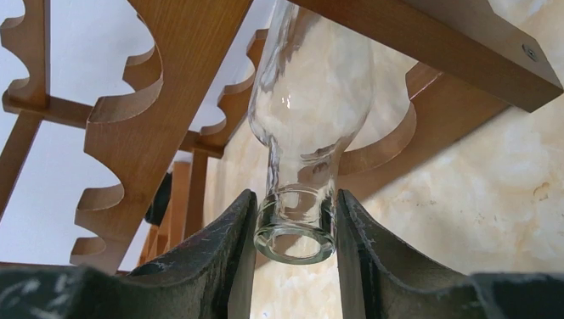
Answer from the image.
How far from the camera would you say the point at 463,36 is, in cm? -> 10.7 centimetres
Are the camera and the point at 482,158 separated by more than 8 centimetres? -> Yes
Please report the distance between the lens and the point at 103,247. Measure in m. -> 0.281 metres
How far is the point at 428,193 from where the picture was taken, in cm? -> 17.9 centimetres
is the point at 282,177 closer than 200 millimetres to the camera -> Yes
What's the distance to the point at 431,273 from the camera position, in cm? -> 6.9 centimetres
